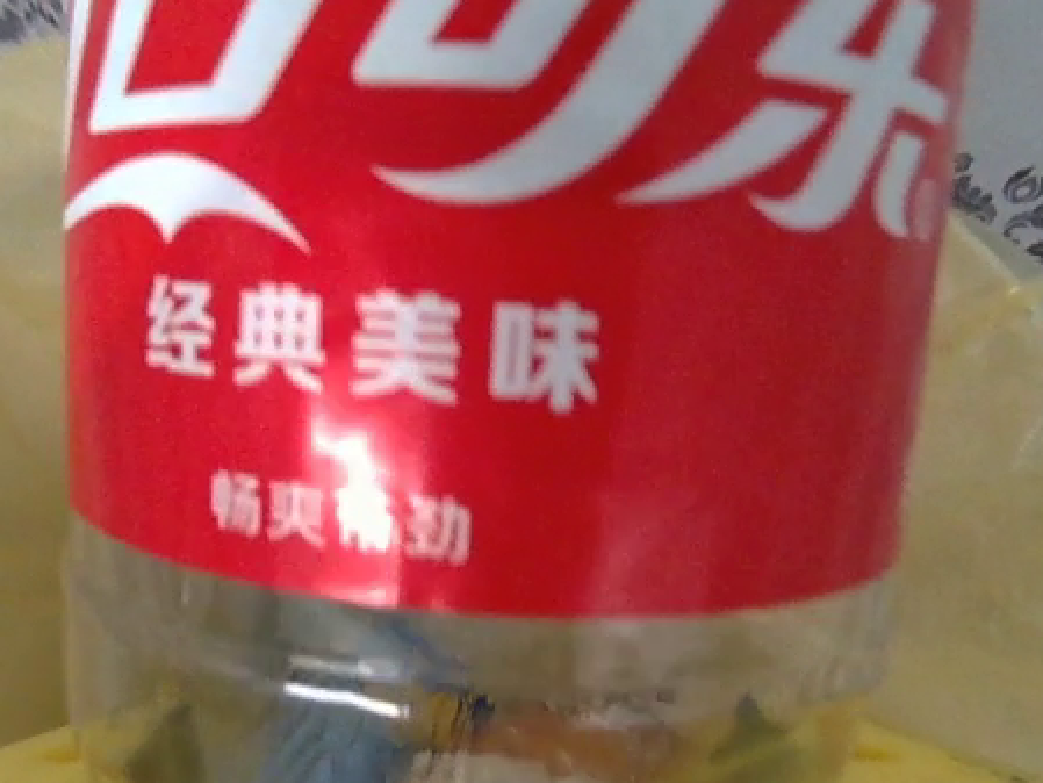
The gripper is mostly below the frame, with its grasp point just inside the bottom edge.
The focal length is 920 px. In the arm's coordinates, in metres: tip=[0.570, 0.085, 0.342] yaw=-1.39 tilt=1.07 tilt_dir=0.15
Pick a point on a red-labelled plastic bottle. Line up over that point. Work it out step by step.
Red-labelled plastic bottle: pixel (509, 256)
Going straight down, the gripper lands at: (466, 750)
Error right in the image ≈ 0.000 m
Error up in the image ≈ 0.015 m
Image right, in the arm's axes = (cos(yaw), sin(yaw)) = (cos(-1.39), sin(-1.39)) = (0.180, -0.984)
Image up, in the arm's axes = (-sin(yaw), cos(yaw)) = (0.984, 0.180)
Move = error right × image right + error up × image up = 0.000 × (0.180, -0.984) + 0.015 × (0.984, 0.180) = (0.015, 0.003) m
New position = tip + move = (0.570, 0.085) + (0.015, 0.003) = (0.585, 0.088) m
Length of the move = √(0.015² + 0.003²) = 0.015 m
Lined up already (within 0.02 m)? 0.015 < 0.02, so yes
